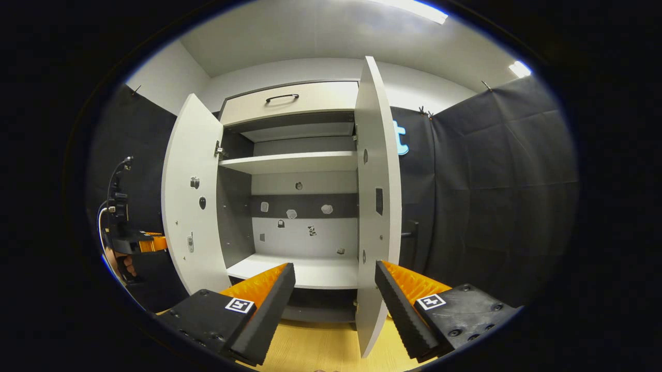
Who is nearer to the camera, the point at x=450, y=164 or the point at x=425, y=154?
Of the point at x=450, y=164 and the point at x=425, y=154, nearest the camera position is the point at x=450, y=164.
Depth-wise, the point at x=447, y=234 or the point at x=415, y=105: which comes first?
For the point at x=447, y=234 versus the point at x=415, y=105, closer to the camera is the point at x=447, y=234.
Relative to the camera, is the point at x=340, y=247 nearer than the point at x=279, y=108?
no
What distance is the point at x=367, y=126 from the camera at?
The point at x=367, y=126 sits 29.0 cm from the camera.
